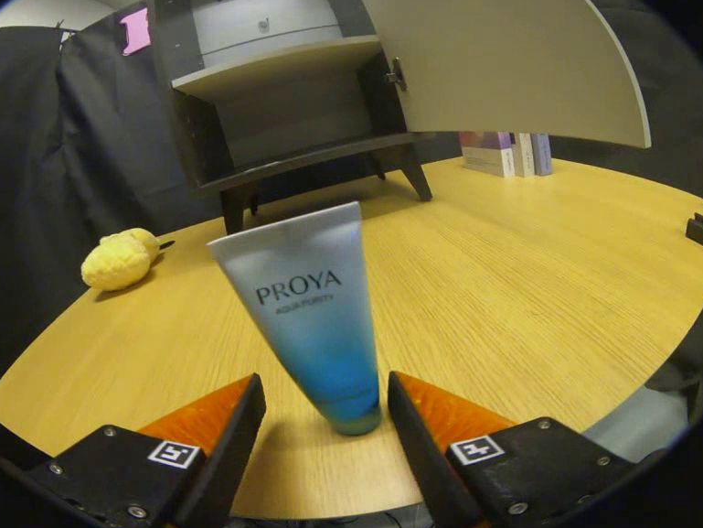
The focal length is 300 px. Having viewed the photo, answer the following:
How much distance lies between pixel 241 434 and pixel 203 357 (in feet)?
0.47

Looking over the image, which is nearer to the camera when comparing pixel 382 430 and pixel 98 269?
pixel 382 430

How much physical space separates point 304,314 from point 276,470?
0.11 metres

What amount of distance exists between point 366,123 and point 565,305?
57.9cm

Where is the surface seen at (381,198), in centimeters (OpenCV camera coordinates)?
(5.9, -14.5, 56.3)

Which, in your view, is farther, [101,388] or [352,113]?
[352,113]

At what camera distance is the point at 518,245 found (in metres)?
0.29

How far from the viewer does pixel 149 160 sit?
68.8cm

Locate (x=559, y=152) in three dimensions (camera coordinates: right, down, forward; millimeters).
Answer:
(723, -422, 779)

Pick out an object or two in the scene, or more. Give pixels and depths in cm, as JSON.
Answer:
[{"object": "cabinet", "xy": [276, 66], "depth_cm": 35.3}, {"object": "worktop", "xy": [523, 275], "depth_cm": 23.7}]

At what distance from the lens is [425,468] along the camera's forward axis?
0.248 feet

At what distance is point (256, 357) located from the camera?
0.21 metres

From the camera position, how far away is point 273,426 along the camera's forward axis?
0.15m

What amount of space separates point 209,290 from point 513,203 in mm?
441

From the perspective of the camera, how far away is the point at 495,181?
1.646ft

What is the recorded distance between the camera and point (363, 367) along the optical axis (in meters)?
0.11

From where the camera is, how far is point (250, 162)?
0.57 metres

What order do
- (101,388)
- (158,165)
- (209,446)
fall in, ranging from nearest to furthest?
1. (209,446)
2. (101,388)
3. (158,165)
